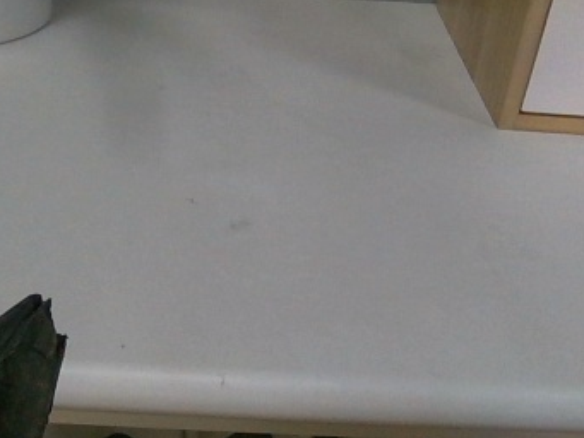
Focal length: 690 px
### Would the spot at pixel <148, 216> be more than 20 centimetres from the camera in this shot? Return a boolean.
true

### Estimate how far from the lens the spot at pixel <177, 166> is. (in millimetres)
roughly 402 millimetres

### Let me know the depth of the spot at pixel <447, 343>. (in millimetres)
roughly 302 millimetres

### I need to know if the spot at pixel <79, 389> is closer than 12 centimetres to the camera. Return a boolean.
false

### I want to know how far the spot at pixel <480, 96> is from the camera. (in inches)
roughly 19.9 inches

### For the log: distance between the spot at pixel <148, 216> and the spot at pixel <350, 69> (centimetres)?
roughly 24.3 centimetres

